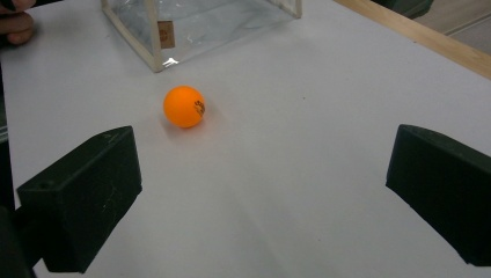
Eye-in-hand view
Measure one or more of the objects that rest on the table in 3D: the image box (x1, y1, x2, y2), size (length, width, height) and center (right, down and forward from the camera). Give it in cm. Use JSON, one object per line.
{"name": "orange ping pong ball", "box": [163, 86, 205, 127], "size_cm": [3.8, 2.8, 3.7], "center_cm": [-5.8, -2.5, 24.4]}

